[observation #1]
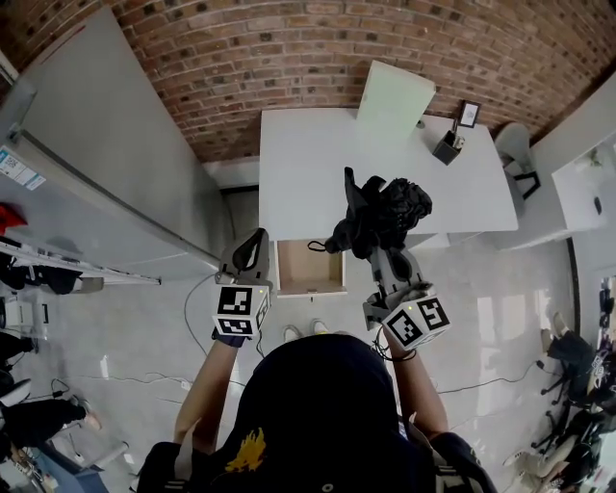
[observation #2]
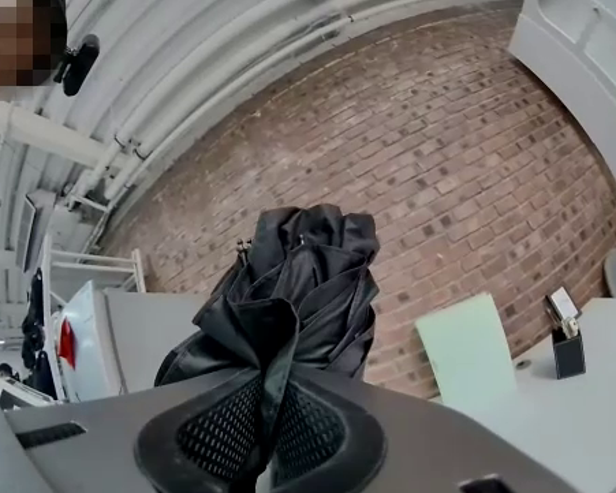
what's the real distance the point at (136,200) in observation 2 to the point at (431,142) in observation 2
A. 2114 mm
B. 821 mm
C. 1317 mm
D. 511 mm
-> A.
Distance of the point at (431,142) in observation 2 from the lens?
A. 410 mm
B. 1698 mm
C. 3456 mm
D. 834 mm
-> D.
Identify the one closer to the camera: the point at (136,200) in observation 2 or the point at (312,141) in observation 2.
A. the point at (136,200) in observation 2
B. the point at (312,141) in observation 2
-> B.
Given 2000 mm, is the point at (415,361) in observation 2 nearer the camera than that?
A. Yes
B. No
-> A.
